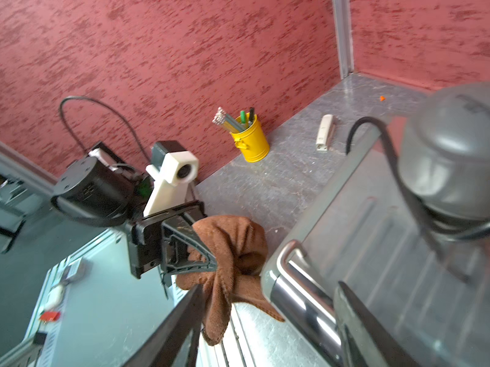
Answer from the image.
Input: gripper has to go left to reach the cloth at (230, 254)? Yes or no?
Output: yes
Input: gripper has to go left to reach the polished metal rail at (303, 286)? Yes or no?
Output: no
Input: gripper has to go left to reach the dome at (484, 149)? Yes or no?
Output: no
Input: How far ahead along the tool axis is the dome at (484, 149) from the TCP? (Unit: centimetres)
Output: approximately 3.7cm
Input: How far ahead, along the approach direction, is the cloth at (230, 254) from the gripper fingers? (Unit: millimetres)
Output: approximately 94mm
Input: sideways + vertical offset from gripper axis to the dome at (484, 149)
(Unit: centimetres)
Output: 11.0cm right and 5.4cm up
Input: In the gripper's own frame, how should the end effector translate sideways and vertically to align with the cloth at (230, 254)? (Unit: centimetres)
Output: 3.7cm left and 7.1cm down
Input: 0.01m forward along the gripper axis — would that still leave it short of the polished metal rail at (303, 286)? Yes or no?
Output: yes
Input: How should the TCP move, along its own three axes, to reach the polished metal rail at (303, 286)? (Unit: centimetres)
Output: 2.2cm right, 2.3cm down and 2.3cm forward
